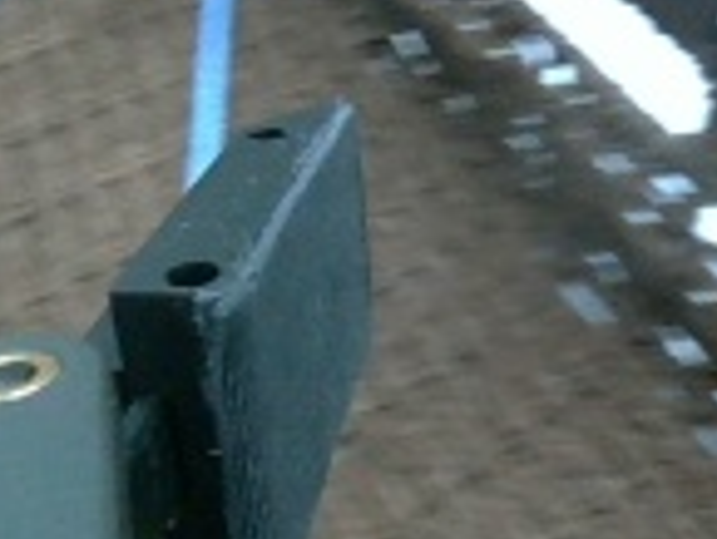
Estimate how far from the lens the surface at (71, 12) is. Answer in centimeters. 34.4 centimeters.
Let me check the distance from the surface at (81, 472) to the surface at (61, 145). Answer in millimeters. 257 millimeters.
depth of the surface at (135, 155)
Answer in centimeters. 31.2 centimeters.
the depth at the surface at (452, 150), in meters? 0.311 meters.
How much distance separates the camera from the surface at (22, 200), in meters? 0.304 meters.
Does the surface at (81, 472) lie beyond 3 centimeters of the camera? Yes.
